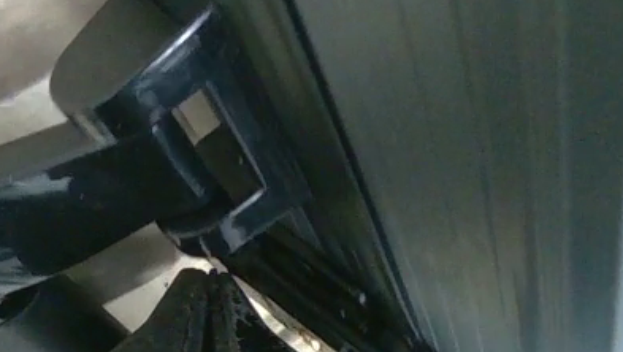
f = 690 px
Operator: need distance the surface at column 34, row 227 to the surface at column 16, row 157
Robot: Around 11 mm.
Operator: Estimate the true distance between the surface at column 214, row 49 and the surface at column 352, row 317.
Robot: That's roughly 61 mm.
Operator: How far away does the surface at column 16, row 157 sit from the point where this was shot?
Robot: The camera is 98 mm from the surface at column 16, row 157.
